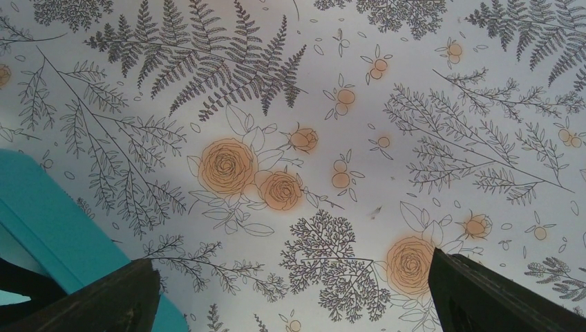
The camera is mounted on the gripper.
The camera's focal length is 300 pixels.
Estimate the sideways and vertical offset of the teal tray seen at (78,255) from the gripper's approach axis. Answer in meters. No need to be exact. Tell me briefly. It's 0.12 meters left and 0.04 meters down.
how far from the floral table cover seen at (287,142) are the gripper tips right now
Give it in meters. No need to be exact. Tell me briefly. It's 0.13 meters.
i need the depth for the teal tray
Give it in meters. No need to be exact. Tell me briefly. It's about 0.16 meters away.
